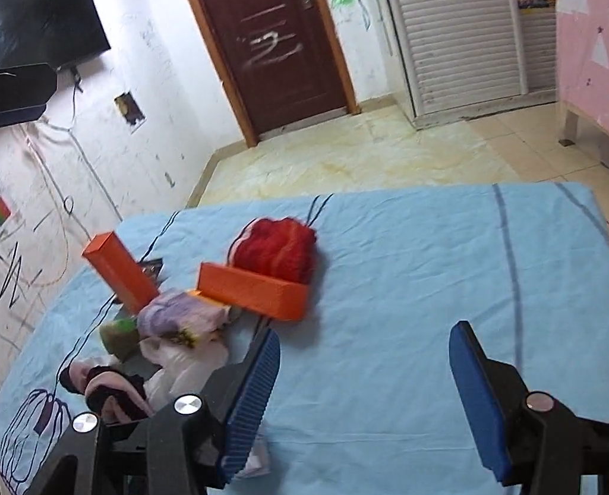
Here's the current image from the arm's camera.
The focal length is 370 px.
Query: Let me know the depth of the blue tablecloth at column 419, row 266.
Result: About 24.3 cm.
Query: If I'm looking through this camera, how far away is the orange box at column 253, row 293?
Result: Depth: 24.5 cm.
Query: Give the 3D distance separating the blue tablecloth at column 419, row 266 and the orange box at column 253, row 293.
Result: Approximately 11.6 cm.
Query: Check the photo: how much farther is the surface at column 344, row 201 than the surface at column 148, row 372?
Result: It's 8.0 cm deeper.
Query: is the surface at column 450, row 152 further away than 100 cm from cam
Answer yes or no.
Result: yes
